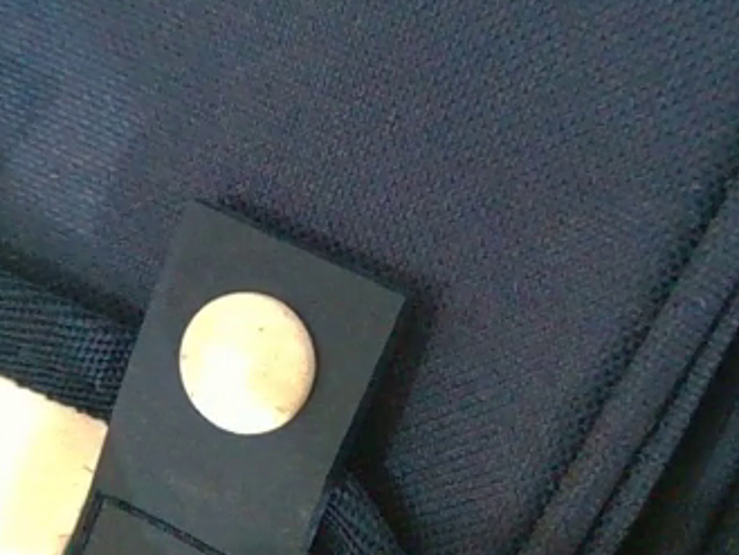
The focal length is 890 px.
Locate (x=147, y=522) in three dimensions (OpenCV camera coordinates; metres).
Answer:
(-0.021, 0.023, 0.081)

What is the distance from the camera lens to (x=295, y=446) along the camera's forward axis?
0.259 ft

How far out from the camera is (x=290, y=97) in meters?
0.086

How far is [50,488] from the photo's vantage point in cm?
8.8

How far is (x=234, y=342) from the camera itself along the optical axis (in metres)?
0.079

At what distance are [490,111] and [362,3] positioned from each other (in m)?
0.016

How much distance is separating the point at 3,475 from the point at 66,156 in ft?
0.110

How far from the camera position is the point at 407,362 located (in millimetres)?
84

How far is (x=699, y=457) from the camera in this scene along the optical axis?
0.078 m

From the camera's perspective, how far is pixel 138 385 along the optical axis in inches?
3.23

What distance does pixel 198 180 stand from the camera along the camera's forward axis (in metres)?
0.088

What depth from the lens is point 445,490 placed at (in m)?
0.082

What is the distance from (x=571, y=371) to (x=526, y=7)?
0.033 meters

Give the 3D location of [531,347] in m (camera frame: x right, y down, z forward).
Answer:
(0.015, 0.006, 0.081)

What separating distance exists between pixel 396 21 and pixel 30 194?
0.137 ft

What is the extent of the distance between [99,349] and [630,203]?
0.052 m

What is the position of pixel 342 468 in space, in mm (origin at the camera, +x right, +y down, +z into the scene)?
(-3, 18, 81)

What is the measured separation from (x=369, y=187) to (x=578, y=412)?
28 millimetres
